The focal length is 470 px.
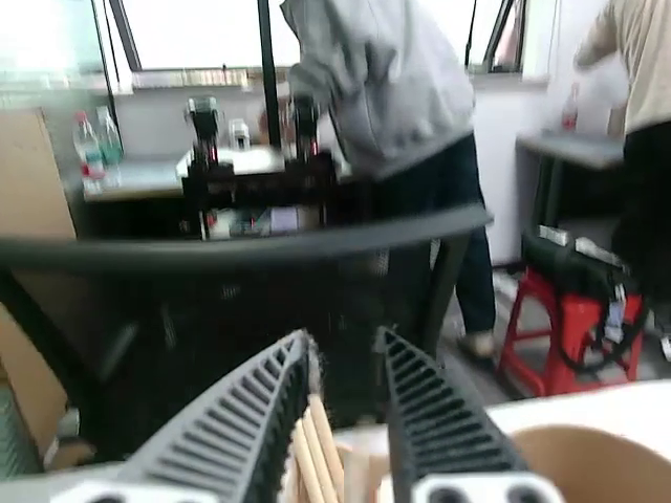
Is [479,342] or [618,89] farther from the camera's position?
[618,89]

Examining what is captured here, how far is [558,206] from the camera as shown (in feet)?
7.400

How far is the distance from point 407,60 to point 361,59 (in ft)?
0.408

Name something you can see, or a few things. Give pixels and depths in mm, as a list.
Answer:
- paper cups (592, 461): 189 mm

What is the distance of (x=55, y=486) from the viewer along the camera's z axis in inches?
15.32

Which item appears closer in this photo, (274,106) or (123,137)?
(274,106)

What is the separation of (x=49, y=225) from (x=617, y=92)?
2.488m

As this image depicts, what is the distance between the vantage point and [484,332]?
177.9 cm

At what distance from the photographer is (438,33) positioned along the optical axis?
123.3 centimetres

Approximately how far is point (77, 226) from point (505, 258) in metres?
2.048

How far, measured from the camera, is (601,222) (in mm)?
2342

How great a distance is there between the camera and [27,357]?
1.054m

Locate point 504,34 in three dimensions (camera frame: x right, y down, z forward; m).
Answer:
(0.817, -1.054, 2.298)

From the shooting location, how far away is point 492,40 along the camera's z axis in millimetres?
2303

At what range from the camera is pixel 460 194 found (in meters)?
1.449

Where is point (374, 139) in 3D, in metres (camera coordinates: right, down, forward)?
(0.105, -0.300, 1.265)

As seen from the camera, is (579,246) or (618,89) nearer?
(579,246)

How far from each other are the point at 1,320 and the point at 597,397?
1.061 m
